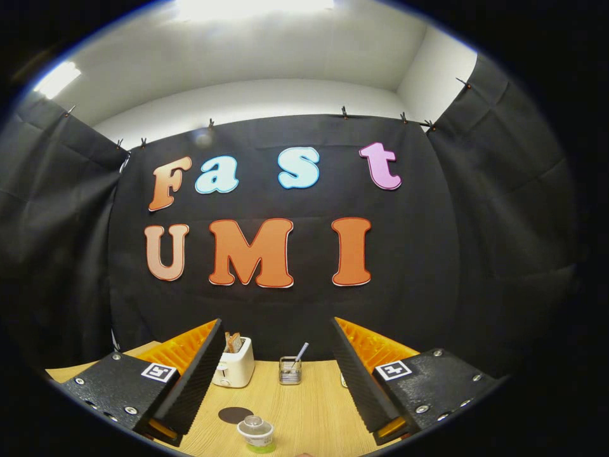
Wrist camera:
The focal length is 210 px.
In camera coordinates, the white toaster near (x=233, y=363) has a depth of 18 inches.
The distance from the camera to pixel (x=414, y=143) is 37 inches.
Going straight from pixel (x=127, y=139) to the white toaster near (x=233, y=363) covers 81 inches.
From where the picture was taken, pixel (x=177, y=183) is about 37 inches away.
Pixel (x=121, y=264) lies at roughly 33 inches from the camera.
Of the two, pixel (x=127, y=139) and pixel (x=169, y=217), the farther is pixel (x=127, y=139).
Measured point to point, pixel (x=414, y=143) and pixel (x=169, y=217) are 54 inches apart.
